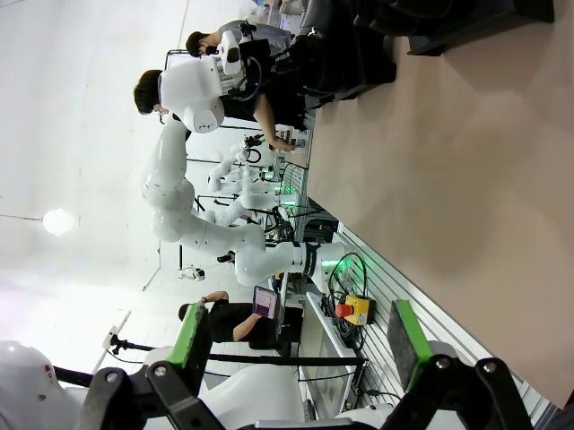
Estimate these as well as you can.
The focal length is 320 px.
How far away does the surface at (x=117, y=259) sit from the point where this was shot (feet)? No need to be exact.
15 feet

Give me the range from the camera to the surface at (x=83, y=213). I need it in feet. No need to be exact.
14 feet

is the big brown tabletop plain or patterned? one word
plain

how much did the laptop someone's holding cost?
can't tell from the photo

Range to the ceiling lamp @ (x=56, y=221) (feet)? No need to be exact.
13 feet

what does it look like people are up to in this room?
working with robot arms

